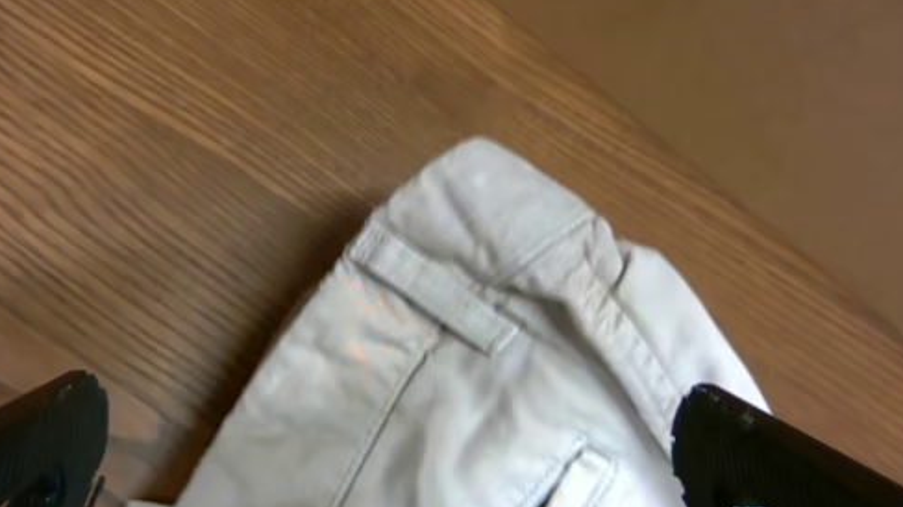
**Estimate the distance between the fingertips and the grey garment @ <498, 345>. Report lengths in centimetres. Roughly is fine. Tell me briefly.**
Distance is 9 centimetres.

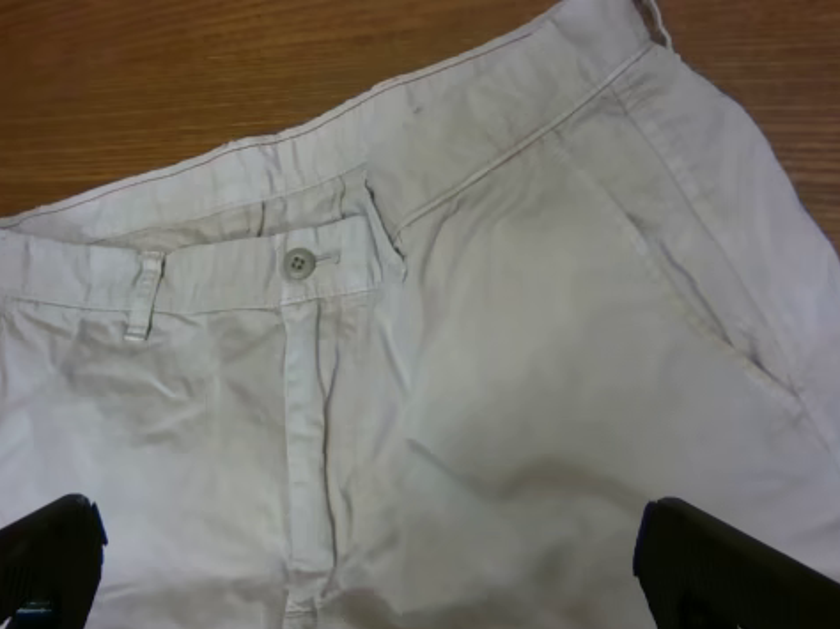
**Estimate the distance between the fingertips and the button @ <296, 259>. Report lengths in centimetres. Roughly is fine. Tell me briefly.**
Distance is 23 centimetres.

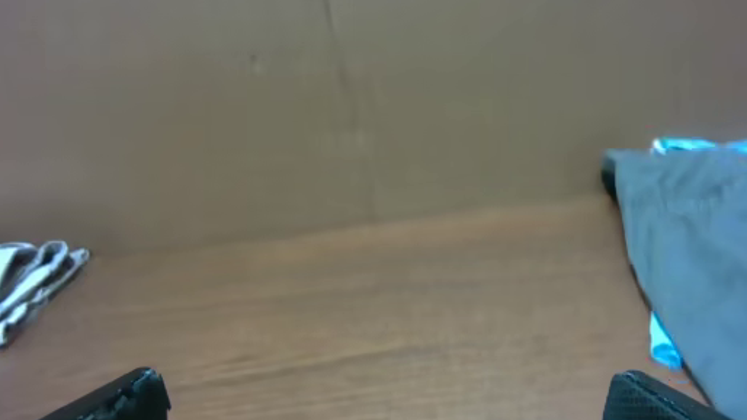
**Estimate the distance between the fingertips and the grey garment @ <740, 218>. Report lengths in centimetres. Roughly is fine. Tell me briefly.**
Distance is 44 centimetres.

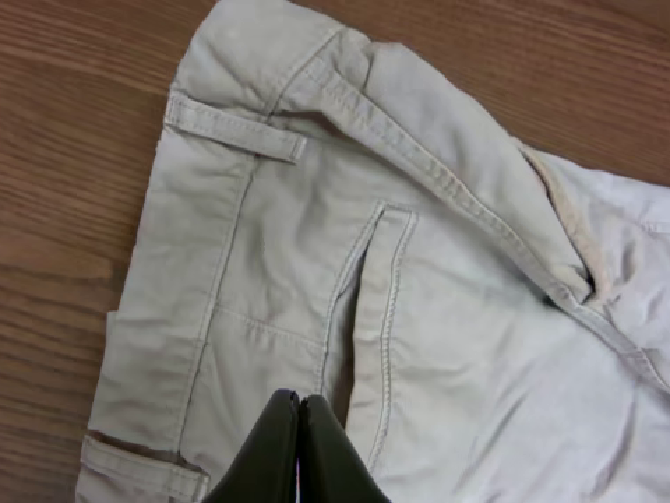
**Estimate the distance between the fingertips and the grey garment @ <391, 264>. Report lengths in centimetres. Roughly is fine. Tell me briefly.**
Distance is 10 centimetres.

